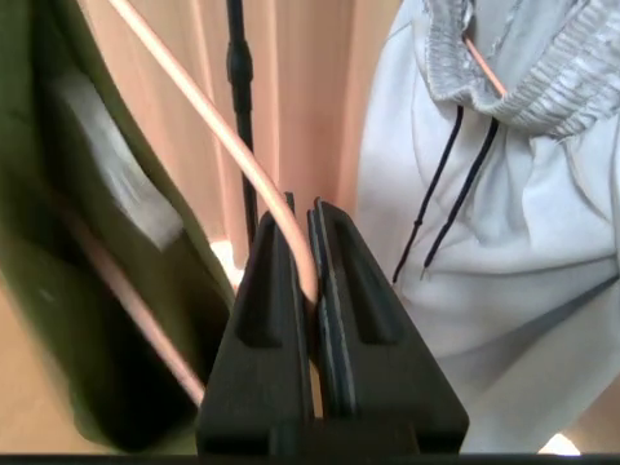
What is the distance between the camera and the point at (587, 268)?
24 centimeters.
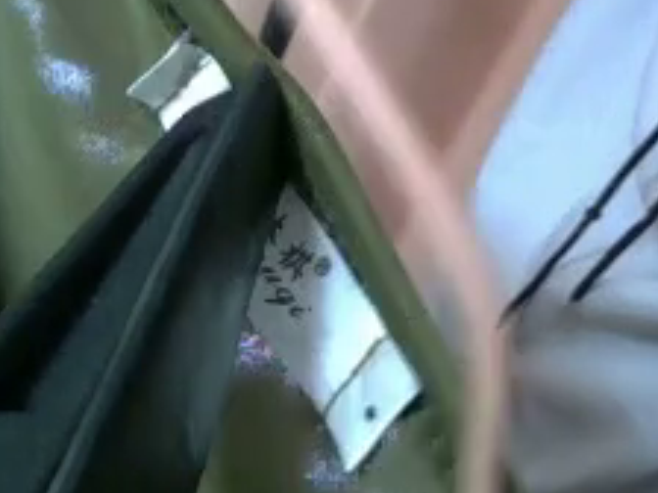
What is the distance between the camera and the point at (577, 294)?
43 centimeters.
